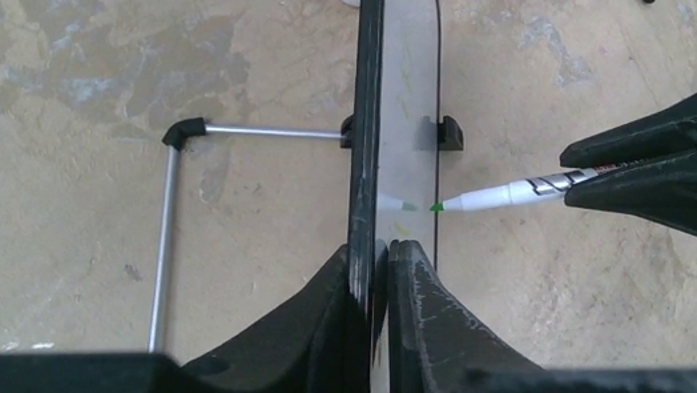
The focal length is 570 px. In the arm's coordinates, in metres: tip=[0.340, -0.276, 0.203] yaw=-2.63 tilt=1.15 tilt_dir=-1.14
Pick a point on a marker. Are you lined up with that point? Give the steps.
Marker: pixel (530, 191)
Where the gripper would land if lowered vertically: (381, 250)
Error right in the image ~ 0.070 m
Error up in the image ~ 0.034 m
Image right, in the arm's axes = (cos(yaw), sin(yaw)) = (cos(-2.63), sin(-2.63)) = (-0.872, -0.490)
Image up, in the arm's axes = (-sin(yaw), cos(yaw)) = (0.490, -0.872)
Move = error right * image right + error up * image up = 0.070 * (-0.872, -0.490) + 0.034 * (0.490, -0.872) = (-0.044, -0.064) m
Target = tip + move = (0.340, -0.276) + (-0.044, -0.064) = (0.296, -0.340) m
Length of the move = sqrt((-0.044)**2 + (-0.064)**2) = 0.078 m
Lined up (within 0.02 m)? 0.078 >= 0.02, so no
